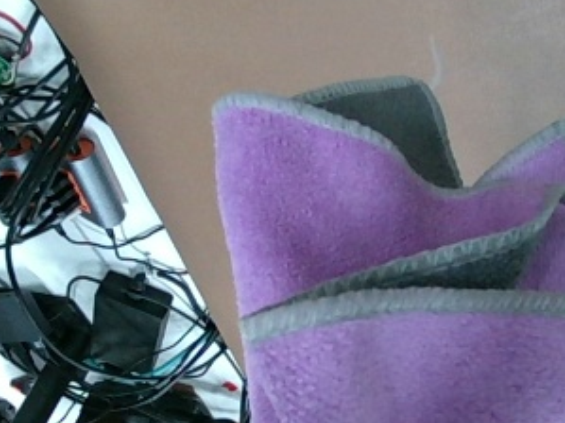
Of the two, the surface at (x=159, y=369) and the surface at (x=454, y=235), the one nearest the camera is the surface at (x=454, y=235).
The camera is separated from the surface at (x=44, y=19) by six hundred nine millimetres.
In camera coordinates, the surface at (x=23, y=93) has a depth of six hundred sixty-three millimetres.
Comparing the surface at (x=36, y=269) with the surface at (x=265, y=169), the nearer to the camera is the surface at (x=265, y=169).
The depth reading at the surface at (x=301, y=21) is five hundred thirteen millimetres.
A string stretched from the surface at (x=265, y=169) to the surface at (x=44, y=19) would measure four hundred ninety-three millimetres.
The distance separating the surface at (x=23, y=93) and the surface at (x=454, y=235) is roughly five hundred sixty-six millimetres.
